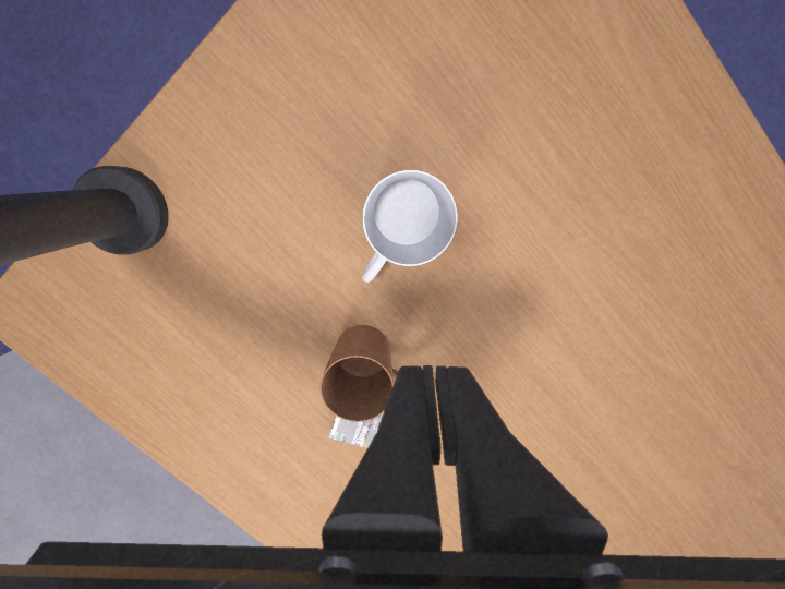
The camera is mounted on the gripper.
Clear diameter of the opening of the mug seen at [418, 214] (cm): 8.1
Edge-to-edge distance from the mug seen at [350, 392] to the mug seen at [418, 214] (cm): 6.1
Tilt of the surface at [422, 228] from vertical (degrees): 90
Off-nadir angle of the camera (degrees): 16
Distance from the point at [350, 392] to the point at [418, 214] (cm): 20.6
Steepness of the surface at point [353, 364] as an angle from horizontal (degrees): 0
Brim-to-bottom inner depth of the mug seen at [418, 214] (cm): 7.4
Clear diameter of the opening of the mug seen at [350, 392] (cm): 6.8
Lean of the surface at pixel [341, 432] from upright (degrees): 90
